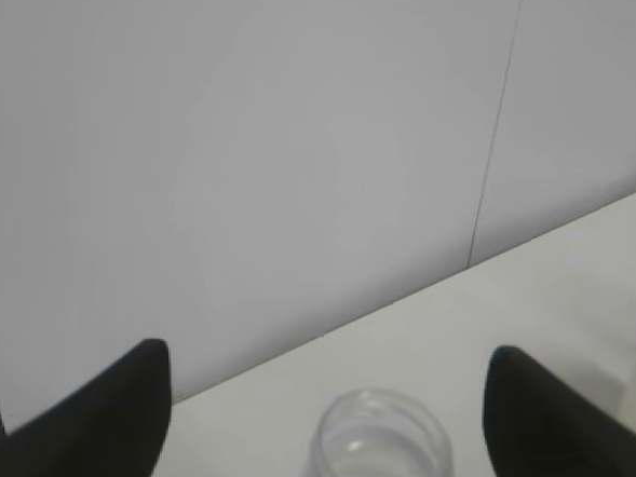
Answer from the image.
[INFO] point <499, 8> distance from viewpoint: 15.1 in
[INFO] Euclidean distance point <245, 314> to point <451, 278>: 8.2 in
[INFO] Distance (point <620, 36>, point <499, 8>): 8.7 in
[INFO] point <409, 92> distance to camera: 14.2 in
